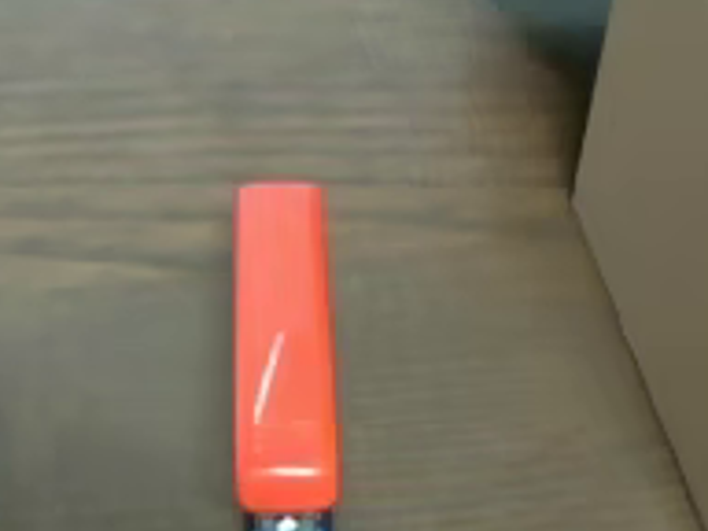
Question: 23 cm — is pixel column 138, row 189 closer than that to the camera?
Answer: no

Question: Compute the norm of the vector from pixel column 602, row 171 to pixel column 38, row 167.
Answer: around 15.7 cm

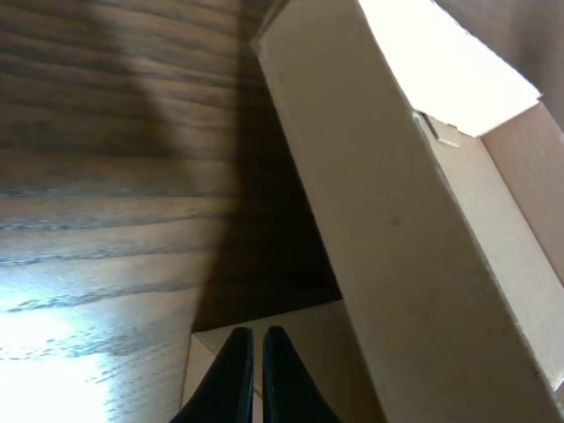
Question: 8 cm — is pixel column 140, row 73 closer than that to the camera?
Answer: no

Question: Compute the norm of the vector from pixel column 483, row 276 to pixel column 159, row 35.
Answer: around 10.7 cm

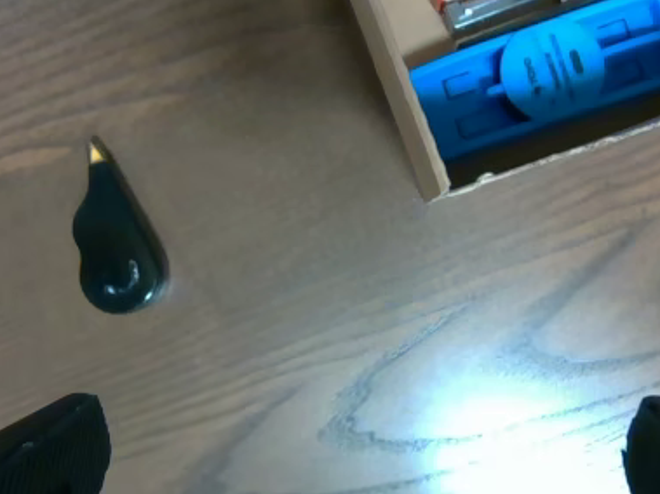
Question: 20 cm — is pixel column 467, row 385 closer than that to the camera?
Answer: no

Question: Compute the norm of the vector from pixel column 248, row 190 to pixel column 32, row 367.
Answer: around 16.6 cm

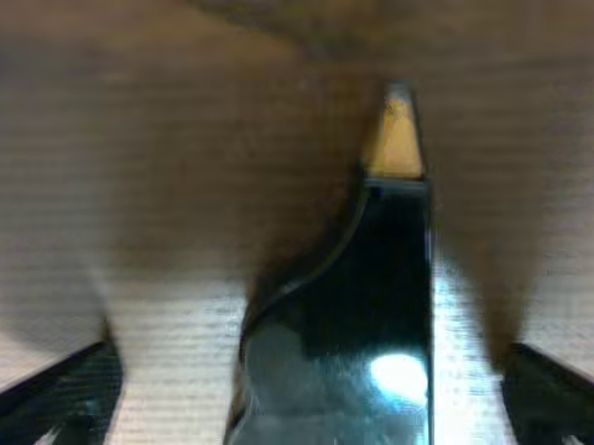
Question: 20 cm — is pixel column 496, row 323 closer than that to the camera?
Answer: yes

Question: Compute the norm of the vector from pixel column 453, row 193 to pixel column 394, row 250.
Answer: around 2.1 cm

